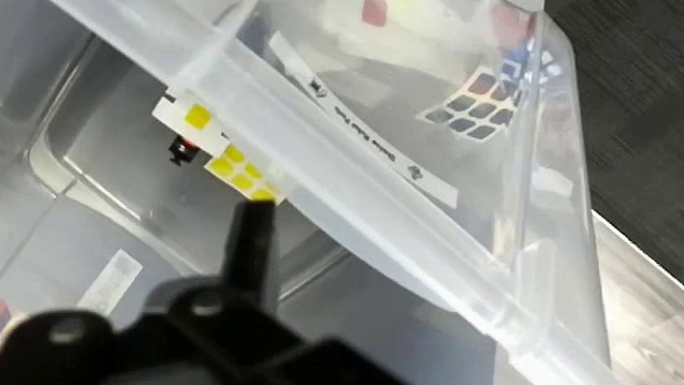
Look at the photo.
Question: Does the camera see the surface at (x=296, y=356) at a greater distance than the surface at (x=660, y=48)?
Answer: No

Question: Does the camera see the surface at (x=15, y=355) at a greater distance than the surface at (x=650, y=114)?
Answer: No

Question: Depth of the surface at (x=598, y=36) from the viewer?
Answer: It's 148 cm away.

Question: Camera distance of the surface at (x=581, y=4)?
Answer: It's roughly 145 cm from the lens.

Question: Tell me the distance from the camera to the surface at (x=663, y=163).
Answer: Somewhere near 161 cm.

